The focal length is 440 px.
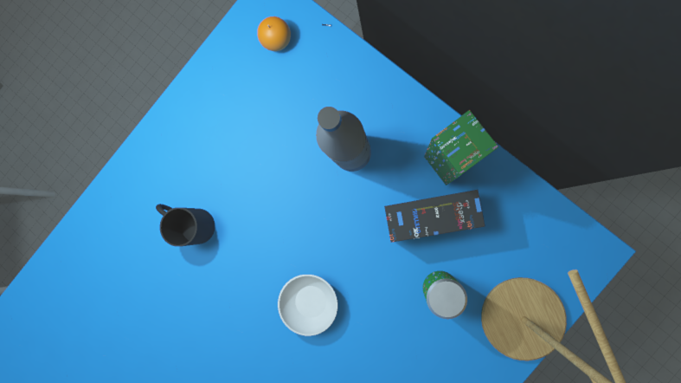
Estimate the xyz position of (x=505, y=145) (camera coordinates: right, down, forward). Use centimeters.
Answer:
(60.4, -16.8, 161.6)

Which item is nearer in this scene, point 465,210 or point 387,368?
point 465,210

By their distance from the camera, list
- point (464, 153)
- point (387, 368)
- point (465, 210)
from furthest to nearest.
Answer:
point (387, 368)
point (465, 210)
point (464, 153)

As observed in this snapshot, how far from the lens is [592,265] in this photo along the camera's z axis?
810mm

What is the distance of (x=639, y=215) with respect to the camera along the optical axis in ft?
5.466

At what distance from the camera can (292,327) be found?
33.24 inches

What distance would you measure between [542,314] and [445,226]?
0.252m

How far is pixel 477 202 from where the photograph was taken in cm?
75.7

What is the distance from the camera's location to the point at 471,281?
0.835 meters

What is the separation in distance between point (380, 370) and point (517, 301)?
0.288 meters

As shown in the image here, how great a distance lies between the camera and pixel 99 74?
1.989 meters

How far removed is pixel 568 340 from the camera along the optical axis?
1.670m

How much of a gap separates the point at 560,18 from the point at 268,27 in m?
0.533

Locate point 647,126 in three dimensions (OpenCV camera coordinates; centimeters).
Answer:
(61.4, -12.8, 88.0)

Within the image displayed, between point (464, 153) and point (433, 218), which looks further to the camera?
point (433, 218)

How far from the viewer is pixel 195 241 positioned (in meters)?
0.848

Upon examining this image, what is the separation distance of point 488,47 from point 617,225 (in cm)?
103.5

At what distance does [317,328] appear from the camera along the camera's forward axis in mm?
845

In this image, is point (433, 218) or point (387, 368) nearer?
point (433, 218)

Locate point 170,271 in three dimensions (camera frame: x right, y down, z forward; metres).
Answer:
(-0.346, 0.164, 0.913)

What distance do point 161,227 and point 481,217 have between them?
58.1 cm

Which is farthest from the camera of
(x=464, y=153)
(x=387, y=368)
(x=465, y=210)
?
(x=387, y=368)

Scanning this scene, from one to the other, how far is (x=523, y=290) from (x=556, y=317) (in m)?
0.075
